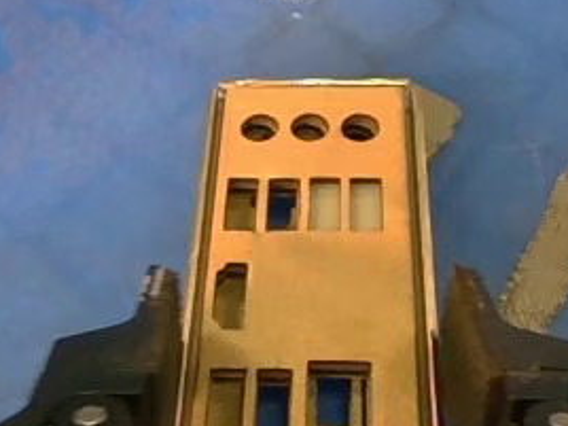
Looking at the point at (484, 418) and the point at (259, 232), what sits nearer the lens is the point at (484, 418).
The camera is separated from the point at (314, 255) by 17.8 cm.
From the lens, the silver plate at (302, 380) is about 16.0 cm away.
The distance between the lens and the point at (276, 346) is 16.4 cm.
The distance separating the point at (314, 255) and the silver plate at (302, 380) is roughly 2.8 cm.
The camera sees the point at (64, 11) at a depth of 26.4 cm.
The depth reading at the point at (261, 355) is 16.4 cm.
